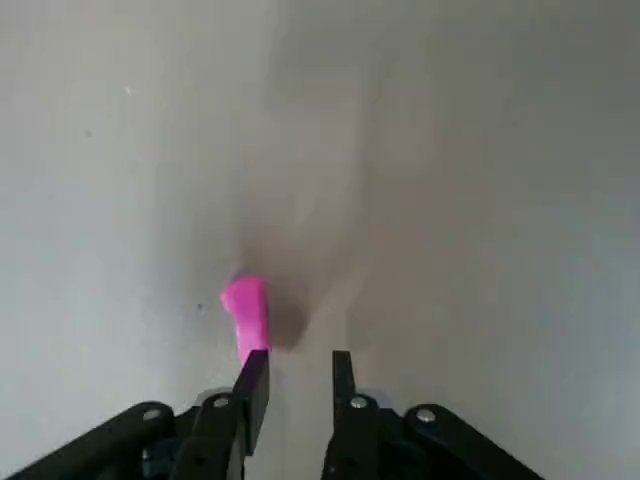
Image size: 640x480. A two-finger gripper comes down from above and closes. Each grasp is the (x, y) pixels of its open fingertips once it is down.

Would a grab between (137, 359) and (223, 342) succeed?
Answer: No

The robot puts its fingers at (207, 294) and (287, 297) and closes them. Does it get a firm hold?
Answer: Yes

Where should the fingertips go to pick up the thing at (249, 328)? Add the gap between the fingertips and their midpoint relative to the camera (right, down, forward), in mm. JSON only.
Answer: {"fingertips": [[207, 316], [292, 307]], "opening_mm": 38, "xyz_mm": [-32, 30, 172]}

